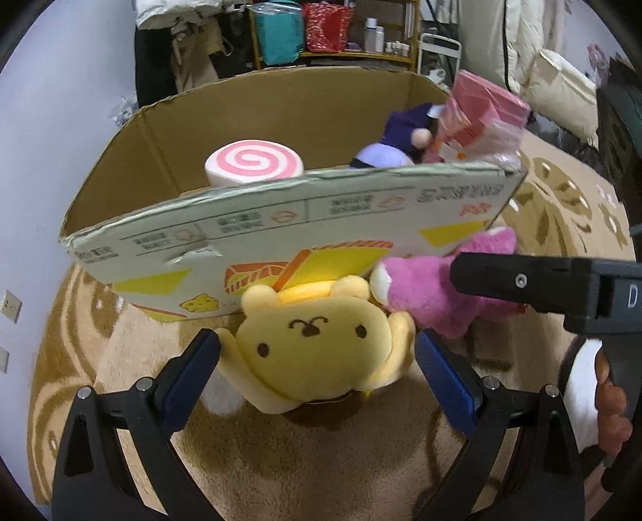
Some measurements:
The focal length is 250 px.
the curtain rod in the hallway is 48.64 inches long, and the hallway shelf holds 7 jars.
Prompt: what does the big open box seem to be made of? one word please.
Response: cardboard

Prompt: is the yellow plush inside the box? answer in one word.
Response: no

Prompt: How much further from the camera does the purple plush at column 405, row 128 appear to be than the bagged pink pack at column 481, row 108? Give it in cm. Return JSON.
Response: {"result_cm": 6.1}

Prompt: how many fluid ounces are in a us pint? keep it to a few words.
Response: 16 fluid ounces

Prompt: i need the depth for the pink-swirl roll plush at column 252, row 162
Give it in cm. Return JSON.
Response: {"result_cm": 16.7}

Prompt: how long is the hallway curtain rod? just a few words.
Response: 48.64 inches

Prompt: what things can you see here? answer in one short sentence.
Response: there's an open box, a yellow plush, a pinkish-purple plush, a pink and white swirl item, a pink packet and a black gripper on a patterned blanket.

Prompt: For this image, determine the depth of the surface at column 216, row 138. Give it in cm. Return JSON.
Response: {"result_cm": 18.5}

Prompt: Please determine how far apart the purple plush at column 405, row 128 and the cardboard box at column 281, row 192 are. Give it in cm. Return JSON.
Response: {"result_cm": 11.4}

